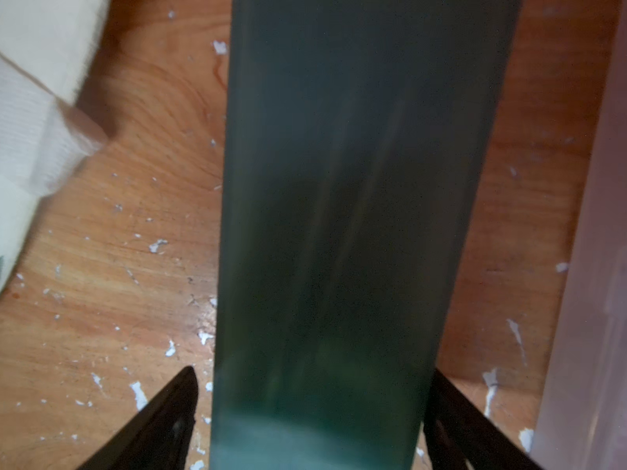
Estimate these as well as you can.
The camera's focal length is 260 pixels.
how far ahead of the gripper tips is the translucent box @ (612, 244) along its axis
A rough figure will do. -> 12 mm.
Am I supposed to move up or down in my camera frame to point at the translucent box @ (612, 244)? -> Up.
For the translucent box @ (612, 244), what's the left/right correction for the gripper? A rough figure will do. -> Right: 97 mm.
